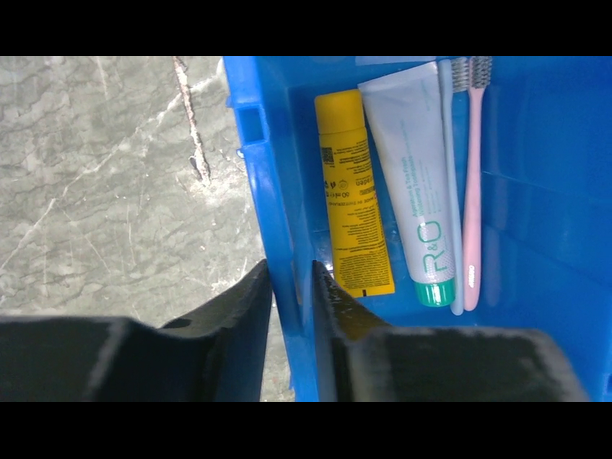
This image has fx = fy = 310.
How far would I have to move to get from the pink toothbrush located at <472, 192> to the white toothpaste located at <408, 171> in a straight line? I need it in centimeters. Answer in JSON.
{"value_cm": 5.0}

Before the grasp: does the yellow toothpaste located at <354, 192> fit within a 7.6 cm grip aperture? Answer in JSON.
{"value": true}

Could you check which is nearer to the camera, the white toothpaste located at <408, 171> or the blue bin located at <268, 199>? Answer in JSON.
{"value": "blue bin"}

